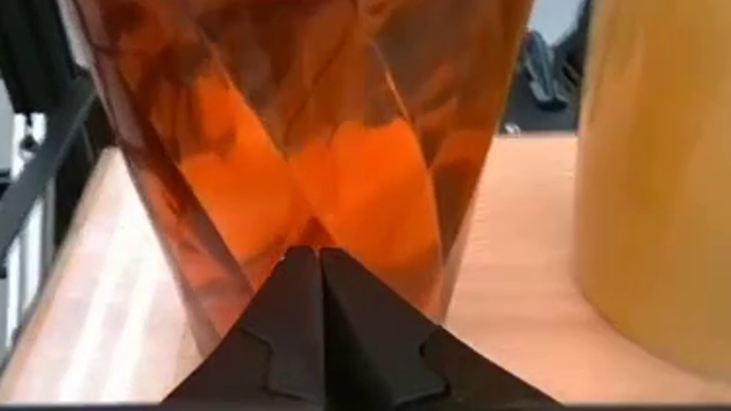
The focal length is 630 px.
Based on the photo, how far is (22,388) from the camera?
175 mm

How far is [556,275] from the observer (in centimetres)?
21.8

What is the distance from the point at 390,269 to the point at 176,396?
7.7 cm

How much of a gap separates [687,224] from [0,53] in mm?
325

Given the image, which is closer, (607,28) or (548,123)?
(607,28)

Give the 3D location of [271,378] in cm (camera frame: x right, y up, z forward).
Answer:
(-1.0, -1.7, 6.4)

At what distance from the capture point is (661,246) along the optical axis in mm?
169

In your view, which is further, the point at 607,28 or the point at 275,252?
the point at 607,28

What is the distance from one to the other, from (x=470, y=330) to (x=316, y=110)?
11.7 centimetres

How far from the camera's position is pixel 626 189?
0.17 meters

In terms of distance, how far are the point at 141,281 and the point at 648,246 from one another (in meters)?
0.15

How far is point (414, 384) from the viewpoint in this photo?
0.218ft

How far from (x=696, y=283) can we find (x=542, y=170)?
9.9cm

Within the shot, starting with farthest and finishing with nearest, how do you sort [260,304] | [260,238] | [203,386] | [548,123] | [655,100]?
1. [548,123]
2. [655,100]
3. [260,238]
4. [260,304]
5. [203,386]

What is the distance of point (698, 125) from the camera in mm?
145

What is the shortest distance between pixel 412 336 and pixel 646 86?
4.07 inches

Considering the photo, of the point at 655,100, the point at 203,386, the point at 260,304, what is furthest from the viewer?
the point at 655,100

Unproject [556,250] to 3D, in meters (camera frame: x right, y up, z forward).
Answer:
(0.063, -0.015, 0.228)

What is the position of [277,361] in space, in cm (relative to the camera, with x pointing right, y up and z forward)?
(-0.9, -1.6, 6.7)

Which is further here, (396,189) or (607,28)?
(607,28)

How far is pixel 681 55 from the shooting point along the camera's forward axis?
0.14 m

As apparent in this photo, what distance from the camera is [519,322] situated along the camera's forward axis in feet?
0.67

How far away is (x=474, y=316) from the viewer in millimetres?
204
